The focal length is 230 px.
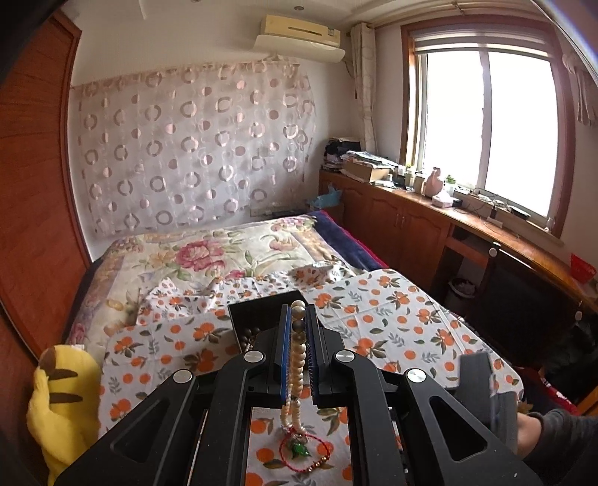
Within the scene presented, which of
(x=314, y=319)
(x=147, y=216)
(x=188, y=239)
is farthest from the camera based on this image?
(x=147, y=216)

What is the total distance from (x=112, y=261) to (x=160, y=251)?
0.301m

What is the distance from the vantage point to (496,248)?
552 millimetres

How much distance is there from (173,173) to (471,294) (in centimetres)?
258.0

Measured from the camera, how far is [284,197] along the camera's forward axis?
2.270 metres

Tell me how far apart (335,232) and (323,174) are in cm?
112.3

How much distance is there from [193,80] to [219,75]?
9.16 inches

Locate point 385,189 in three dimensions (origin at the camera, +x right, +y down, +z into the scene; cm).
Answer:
(64.8, -48.6, 160.0)

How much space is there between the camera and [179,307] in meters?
0.715

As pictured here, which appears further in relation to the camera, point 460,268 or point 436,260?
point 460,268

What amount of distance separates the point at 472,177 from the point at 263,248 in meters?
1.644

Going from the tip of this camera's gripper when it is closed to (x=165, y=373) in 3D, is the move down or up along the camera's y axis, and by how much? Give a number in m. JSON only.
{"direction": "down", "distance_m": 0.152}

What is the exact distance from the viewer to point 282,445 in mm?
210

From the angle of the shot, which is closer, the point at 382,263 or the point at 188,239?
the point at 382,263

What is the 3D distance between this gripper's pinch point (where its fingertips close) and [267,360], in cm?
5.4

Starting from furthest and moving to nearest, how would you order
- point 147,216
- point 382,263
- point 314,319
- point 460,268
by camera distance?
point 147,216, point 460,268, point 382,263, point 314,319

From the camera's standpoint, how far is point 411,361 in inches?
12.71

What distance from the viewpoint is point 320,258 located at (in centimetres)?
114.0

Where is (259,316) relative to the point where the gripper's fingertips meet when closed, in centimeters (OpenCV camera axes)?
(-6.7, 7.2, 25.2)

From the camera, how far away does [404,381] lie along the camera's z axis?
6.3cm

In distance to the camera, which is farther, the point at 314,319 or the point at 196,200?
the point at 196,200

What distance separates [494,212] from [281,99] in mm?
1998

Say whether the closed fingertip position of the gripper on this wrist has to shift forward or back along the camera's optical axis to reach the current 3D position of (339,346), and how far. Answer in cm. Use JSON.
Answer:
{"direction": "back", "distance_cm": 4.2}

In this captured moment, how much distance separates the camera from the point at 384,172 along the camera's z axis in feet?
5.724

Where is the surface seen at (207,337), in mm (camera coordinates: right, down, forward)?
(-160, 145, 361)

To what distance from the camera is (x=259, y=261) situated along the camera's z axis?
1091 millimetres

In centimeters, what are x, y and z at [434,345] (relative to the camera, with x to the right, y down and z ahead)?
(24.9, 16.8, 34.6)
